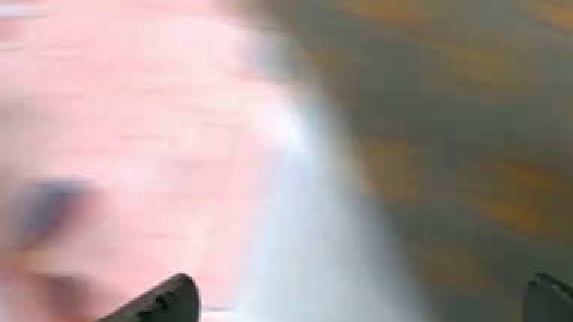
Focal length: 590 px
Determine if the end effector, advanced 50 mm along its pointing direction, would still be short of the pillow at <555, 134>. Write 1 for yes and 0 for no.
1
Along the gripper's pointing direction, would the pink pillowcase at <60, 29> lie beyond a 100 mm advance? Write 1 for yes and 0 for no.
1
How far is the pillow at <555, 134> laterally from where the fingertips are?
About 80 mm right.
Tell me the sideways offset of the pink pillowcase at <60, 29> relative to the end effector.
183 mm left, roughly.
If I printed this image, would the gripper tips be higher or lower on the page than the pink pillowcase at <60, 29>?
In the image, the gripper tips appear lower than the pink pillowcase at <60, 29>.
